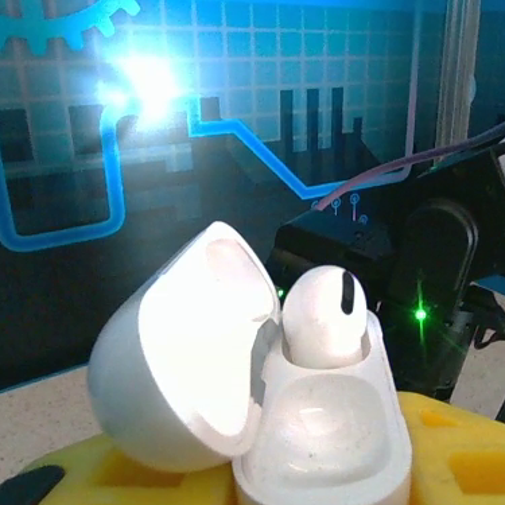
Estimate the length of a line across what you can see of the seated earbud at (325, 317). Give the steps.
True size ≈ 1.4 cm
Edges: (282, 317), (366, 317)
Size in the image = 366 - 282 = 84 px
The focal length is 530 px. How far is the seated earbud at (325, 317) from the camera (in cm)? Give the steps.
Distance = focal length * true size / size in the image = 530 * 1.4 / 84 = 8.8 cm
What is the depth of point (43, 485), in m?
0.06
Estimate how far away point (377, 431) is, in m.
0.07
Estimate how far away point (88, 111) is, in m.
0.56
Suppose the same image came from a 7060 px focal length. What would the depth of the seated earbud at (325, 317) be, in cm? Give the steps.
Distance = focal length * true size / size in the image = 7060 * 1.4 / 84 = 117.7 cm
